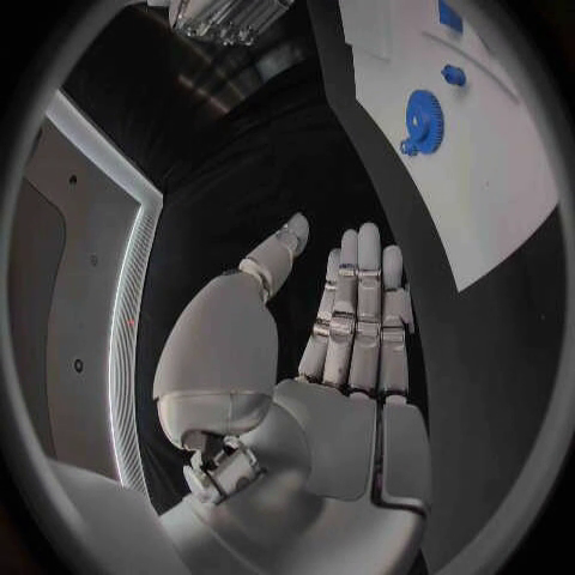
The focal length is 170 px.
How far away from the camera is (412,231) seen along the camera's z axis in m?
0.215

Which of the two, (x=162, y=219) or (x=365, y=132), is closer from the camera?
(x=365, y=132)

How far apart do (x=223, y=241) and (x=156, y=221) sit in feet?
3.501

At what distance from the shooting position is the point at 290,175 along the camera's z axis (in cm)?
80.5

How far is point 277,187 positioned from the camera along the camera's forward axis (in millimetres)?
813

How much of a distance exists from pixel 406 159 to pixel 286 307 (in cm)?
54.5

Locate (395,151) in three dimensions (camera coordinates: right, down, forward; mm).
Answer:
(170, -177, 195)

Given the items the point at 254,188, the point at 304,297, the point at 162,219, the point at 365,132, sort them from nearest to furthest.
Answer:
1. the point at 365,132
2. the point at 304,297
3. the point at 254,188
4. the point at 162,219

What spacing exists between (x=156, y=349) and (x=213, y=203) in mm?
883

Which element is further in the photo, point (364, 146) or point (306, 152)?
point (306, 152)

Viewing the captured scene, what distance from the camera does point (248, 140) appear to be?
102.5 cm

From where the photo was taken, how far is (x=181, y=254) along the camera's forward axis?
3.160 ft

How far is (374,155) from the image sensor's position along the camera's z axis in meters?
0.274

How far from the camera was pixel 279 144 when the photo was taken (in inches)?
35.40

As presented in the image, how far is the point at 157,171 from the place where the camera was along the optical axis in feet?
3.749

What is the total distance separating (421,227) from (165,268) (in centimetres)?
137.7

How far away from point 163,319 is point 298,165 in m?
1.137

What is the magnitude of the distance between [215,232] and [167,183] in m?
1.068

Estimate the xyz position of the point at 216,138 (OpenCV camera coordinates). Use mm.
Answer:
(-640, -1039, 1100)

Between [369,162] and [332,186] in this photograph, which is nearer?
[369,162]

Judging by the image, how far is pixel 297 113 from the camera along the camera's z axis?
94.0 centimetres

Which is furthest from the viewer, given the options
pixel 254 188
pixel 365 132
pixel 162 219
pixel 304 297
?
pixel 162 219

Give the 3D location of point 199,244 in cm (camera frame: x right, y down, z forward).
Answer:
(-56.4, -21.6, 91.2)
